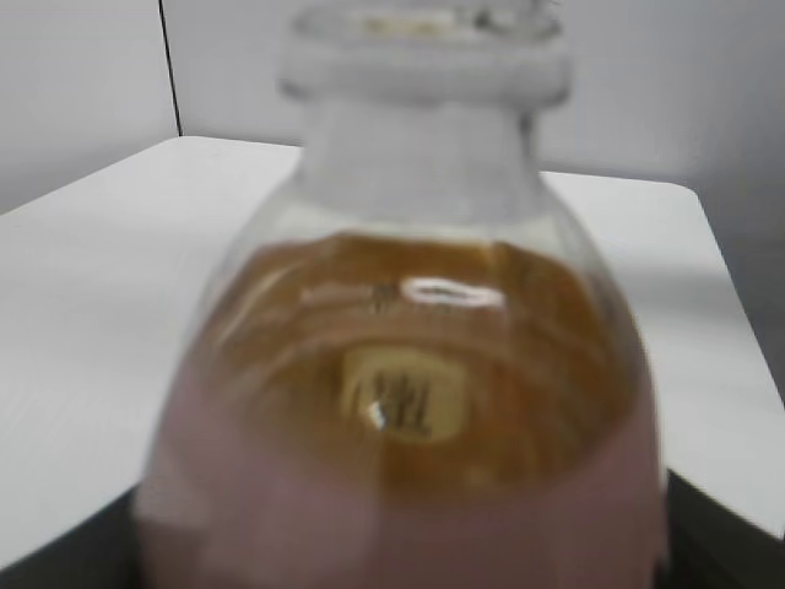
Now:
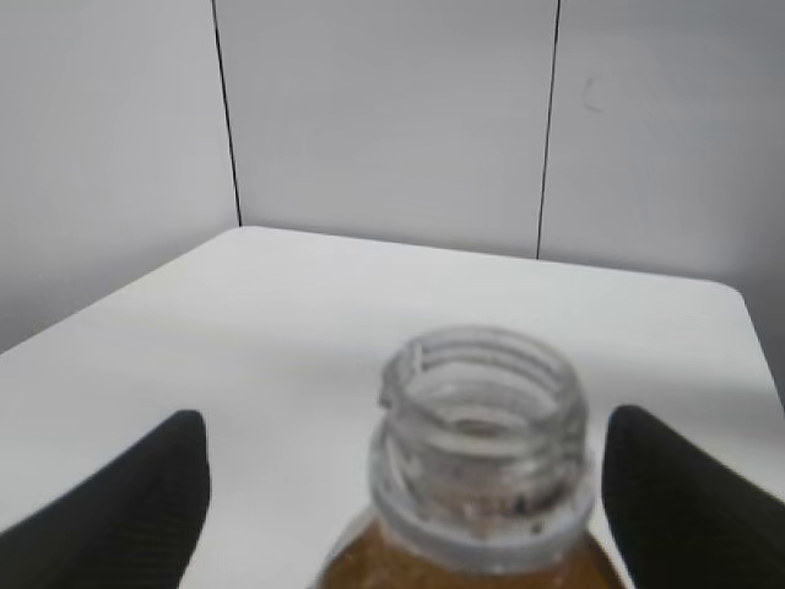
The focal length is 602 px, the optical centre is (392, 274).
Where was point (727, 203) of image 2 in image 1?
[687, 99]
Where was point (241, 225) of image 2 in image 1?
[180, 135]
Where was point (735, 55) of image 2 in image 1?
out of view
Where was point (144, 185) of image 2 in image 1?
[70, 85]
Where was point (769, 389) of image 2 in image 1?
[725, 275]
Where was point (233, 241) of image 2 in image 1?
[168, 149]
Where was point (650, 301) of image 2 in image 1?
[608, 200]
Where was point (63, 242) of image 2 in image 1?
out of view
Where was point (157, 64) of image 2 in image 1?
out of view
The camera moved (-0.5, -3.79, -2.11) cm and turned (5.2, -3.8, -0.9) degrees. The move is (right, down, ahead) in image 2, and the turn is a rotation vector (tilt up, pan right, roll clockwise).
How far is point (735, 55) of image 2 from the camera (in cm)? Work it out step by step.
In image 1: out of view, so can't triangulate
Estimated depth ≈ 52.3 cm
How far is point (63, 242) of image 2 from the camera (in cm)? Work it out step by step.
In image 1: out of view, so can't triangulate
Estimated depth ≈ 56.8 cm
